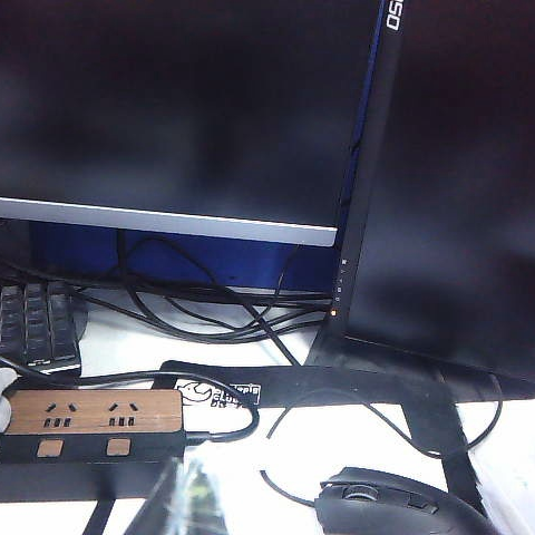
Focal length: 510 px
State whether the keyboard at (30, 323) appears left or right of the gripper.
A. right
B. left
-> B. left
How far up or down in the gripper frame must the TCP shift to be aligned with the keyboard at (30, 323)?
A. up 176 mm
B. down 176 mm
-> B. down 176 mm
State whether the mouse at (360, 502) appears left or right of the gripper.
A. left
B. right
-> B. right
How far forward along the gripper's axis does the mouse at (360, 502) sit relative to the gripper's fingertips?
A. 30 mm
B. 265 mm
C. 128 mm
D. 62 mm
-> C. 128 mm
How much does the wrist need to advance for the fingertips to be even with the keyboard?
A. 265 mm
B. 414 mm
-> A. 265 mm
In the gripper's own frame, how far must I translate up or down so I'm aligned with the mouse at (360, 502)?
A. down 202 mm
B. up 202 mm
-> A. down 202 mm
